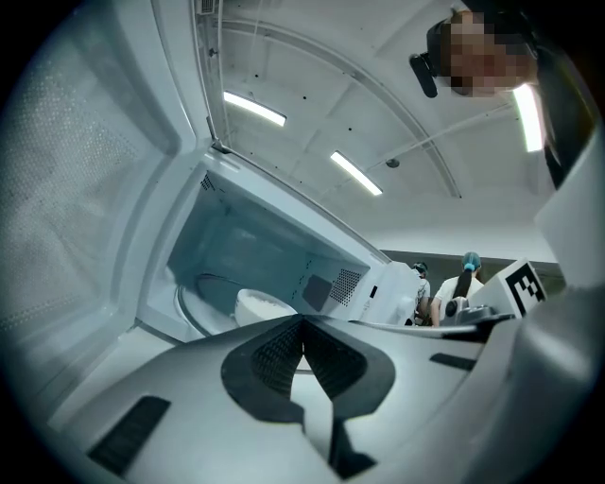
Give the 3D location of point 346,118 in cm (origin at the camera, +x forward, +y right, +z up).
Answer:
(206.9, 84.1, 231.1)

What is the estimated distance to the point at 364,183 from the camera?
246.1 cm

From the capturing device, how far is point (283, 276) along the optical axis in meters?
0.438

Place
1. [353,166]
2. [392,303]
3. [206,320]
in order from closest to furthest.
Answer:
[206,320]
[392,303]
[353,166]

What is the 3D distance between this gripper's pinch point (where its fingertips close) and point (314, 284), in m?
0.250

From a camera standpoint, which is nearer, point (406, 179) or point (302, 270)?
point (302, 270)

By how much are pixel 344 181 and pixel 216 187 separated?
13.764 feet

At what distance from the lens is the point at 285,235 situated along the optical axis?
39.7cm

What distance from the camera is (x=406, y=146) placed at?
6.341 ft

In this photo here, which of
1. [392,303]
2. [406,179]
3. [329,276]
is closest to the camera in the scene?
[392,303]

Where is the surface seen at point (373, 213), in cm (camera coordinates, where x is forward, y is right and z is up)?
(384.7, 212.8, 88.3)

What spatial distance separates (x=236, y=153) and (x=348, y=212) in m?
5.082

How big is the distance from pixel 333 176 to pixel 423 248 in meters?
2.946

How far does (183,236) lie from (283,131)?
3.924 m

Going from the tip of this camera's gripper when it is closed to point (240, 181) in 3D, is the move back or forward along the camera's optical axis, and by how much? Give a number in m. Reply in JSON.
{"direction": "forward", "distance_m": 0.037}

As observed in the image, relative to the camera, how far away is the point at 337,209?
5.014 m

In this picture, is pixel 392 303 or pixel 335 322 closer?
pixel 335 322

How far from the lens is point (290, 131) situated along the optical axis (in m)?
2.916

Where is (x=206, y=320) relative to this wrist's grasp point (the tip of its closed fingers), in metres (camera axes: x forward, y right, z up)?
(0.039, -0.128, -0.046)

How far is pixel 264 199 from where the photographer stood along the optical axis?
0.518 ft

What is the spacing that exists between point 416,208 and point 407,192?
435mm

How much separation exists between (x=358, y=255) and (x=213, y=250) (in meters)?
0.365

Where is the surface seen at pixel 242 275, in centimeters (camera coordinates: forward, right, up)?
(39.2, -17.0, -9.4)

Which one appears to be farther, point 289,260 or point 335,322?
point 289,260

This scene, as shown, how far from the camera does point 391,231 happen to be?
10.489 ft

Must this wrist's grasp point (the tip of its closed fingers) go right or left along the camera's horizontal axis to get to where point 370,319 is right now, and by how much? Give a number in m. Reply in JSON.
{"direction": "right", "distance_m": 0.114}

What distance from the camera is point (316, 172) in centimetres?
399.3
